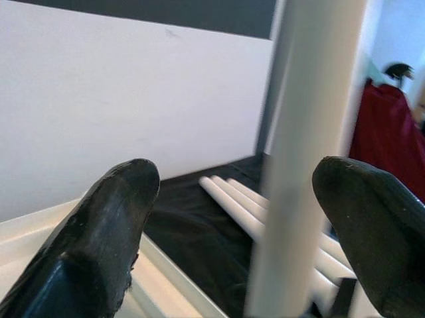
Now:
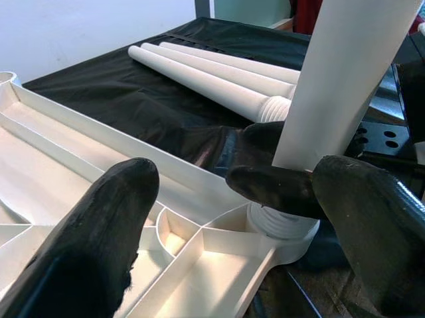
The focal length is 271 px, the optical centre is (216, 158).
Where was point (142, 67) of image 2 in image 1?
[210, 201]
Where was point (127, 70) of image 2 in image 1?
[197, 200]
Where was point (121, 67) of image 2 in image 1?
[191, 196]
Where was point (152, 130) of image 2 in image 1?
[220, 286]
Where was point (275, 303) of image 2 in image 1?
out of view
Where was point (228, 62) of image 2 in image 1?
hidden
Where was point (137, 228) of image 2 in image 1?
on the gripper
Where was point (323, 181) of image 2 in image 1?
on the gripper
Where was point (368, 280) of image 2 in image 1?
on the gripper
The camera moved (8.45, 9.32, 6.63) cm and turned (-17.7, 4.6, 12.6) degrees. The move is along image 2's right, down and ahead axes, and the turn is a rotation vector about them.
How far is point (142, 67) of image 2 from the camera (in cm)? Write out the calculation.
Match in image 1: (210, 201)
Lens distortion: small
Corrected for the turn = (210, 201) rotated by (17.7, -4.6, -12.6) degrees = (188, 120)
Disparity in y = 120 - 67 = 53 px
Pixels from centre = 120 - 158 = -38 px
Depth = (focal length * move down - pixels from centre * move ahead) / disparity = (271 * 9.32 - (-38) * 6.63) / 53 = (2525.72 - (-251.94)) / 53 = 2777.66 / 53 = 52.4 cm
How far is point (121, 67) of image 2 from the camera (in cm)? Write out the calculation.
Match in image 1: (191, 196)
Lens distortion: small
Corrected for the turn = (191, 196) rotated by (17.7, -4.6, -12.6) degrees = (169, 119)
Disparity in y = 119 - 67 = 52 px
Pixels from centre = 119 - 158 = -39 px
Depth = (focal length * move down - pixels from centre * move ahead) / disparity = (271 * 9.32 - (-39) * 6.63) / 52 = (2525.72 - (-258.57)) / 52 = 2784.29 / 52 = 53.5 cm
